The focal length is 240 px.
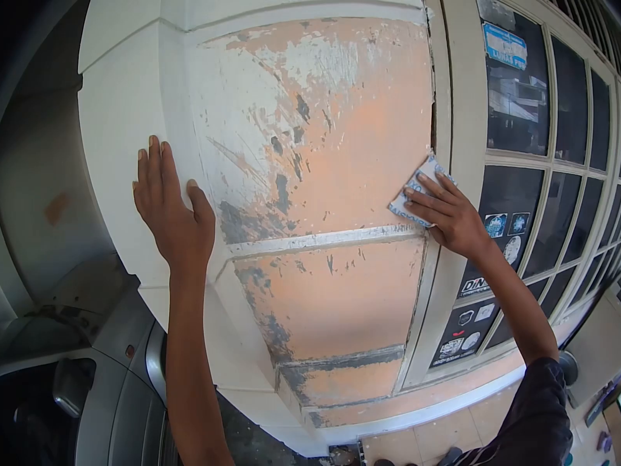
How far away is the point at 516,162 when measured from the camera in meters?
0.31

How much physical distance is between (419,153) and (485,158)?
0.443 ft

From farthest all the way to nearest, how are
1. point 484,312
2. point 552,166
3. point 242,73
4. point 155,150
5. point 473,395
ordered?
1. point 473,395
2. point 484,312
3. point 552,166
4. point 242,73
5. point 155,150

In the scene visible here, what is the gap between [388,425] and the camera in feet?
2.96

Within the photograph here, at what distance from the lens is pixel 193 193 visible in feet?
0.81

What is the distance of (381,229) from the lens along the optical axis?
364mm

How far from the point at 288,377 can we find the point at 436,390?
637mm

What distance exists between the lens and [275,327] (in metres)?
0.44

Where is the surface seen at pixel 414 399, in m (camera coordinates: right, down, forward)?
(0.410, 0.677, 0.727)

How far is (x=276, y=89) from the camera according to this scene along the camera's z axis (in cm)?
25.1

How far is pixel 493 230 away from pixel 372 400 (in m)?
0.69

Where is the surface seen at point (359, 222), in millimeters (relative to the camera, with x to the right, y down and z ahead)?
(71, -16, 341)

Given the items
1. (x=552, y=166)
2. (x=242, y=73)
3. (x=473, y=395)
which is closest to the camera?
(x=242, y=73)

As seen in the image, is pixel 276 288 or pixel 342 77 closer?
pixel 342 77

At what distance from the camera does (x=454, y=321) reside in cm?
51.4

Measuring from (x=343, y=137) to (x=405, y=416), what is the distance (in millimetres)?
1258

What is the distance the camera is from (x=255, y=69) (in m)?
0.24

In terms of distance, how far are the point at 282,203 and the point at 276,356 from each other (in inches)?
14.58

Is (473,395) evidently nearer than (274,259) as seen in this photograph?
No

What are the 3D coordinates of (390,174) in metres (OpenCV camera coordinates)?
(0.108, -0.082, 0.307)

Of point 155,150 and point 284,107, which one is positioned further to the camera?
point 284,107

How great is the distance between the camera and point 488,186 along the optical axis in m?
1.99

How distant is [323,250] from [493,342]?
0.75 m
